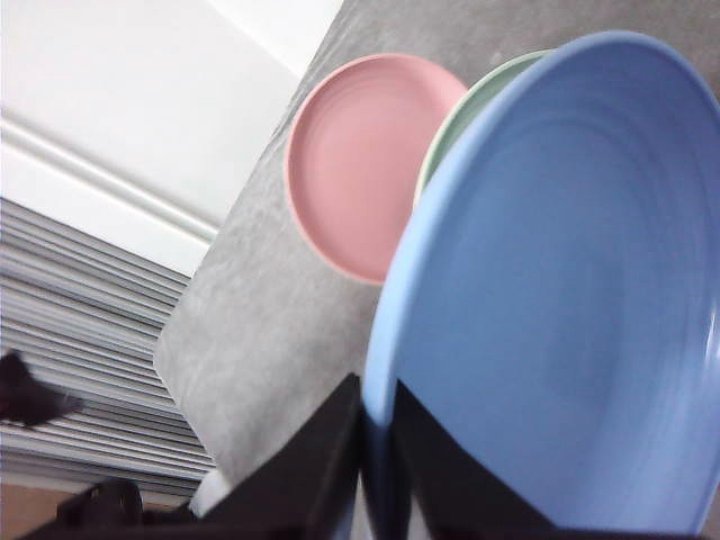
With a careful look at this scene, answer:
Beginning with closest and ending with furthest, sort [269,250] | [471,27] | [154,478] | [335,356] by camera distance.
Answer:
1. [335,356]
2. [471,27]
3. [269,250]
4. [154,478]

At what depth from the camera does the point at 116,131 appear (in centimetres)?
137.3

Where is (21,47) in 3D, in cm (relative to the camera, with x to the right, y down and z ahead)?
(-81.9, -52.2, 119.3)

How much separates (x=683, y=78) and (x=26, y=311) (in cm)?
158.7

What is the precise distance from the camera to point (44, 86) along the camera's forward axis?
1250 mm

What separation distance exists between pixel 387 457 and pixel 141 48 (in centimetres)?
152.6

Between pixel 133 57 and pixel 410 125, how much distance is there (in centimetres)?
119.0

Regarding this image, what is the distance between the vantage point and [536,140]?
0.435ft

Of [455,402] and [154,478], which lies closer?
[455,402]

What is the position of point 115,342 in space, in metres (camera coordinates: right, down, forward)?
(-0.752, 0.220, 1.511)

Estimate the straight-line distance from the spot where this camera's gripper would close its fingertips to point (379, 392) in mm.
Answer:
35

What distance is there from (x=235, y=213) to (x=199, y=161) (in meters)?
0.732

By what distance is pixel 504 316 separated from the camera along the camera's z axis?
0.136 meters

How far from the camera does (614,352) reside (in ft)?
0.561

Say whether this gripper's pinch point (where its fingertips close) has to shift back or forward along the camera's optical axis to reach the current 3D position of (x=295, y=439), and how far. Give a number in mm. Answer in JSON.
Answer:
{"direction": "back", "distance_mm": 34}

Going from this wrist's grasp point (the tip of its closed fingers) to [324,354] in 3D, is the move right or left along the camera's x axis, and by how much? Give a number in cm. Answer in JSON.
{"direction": "left", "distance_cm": 5.1}

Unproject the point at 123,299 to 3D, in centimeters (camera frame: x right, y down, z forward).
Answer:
(-72.1, 9.2, 149.5)

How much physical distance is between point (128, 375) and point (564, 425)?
163.9 centimetres

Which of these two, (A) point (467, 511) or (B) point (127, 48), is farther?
(B) point (127, 48)

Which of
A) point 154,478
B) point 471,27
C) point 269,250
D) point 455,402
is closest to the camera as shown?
point 455,402

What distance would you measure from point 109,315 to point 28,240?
294mm

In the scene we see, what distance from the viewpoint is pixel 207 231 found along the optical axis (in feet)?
5.230

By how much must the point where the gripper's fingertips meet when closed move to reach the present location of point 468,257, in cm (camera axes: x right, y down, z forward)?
(2.4, -3.2, 0.3)

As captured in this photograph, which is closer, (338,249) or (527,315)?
(527,315)

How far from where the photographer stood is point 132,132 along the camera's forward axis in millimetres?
1395

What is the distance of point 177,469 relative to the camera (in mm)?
1755

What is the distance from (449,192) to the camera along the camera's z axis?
9.3 cm
